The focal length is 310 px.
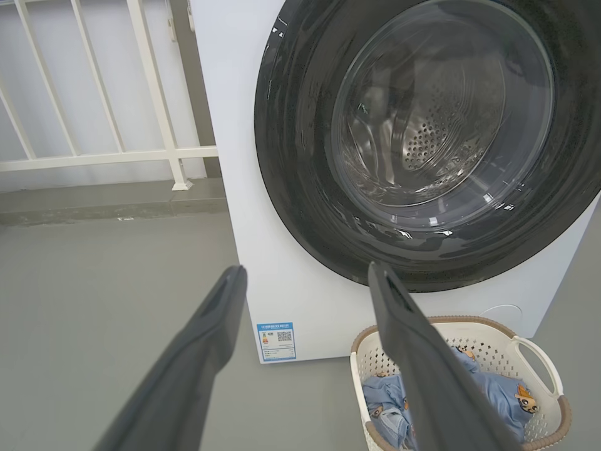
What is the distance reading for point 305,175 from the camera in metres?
0.396

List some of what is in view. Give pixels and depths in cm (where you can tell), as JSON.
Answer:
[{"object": "basket", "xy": [543, 362]}, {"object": "door", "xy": [599, 125], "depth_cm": 34.9}]

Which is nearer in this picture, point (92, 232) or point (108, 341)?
point (108, 341)

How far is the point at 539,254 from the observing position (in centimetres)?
50.0

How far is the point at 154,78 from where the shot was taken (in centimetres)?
105.5

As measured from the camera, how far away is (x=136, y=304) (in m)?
0.799

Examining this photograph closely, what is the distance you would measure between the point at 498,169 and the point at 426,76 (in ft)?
0.604

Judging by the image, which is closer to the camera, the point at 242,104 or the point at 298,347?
the point at 242,104

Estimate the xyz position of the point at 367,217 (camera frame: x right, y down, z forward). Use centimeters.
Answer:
(9.8, -1.1, 45.1)

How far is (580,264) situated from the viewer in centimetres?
82.5

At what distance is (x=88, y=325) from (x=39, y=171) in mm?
942

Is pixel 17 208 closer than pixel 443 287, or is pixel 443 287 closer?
pixel 443 287

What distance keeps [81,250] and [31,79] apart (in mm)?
655

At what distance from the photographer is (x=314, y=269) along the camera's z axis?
492 mm

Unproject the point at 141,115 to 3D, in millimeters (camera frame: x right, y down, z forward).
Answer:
(-603, -416, 1176)

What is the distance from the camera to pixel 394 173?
0.465 m

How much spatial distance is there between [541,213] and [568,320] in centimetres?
43.7

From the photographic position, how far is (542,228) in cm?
42.0
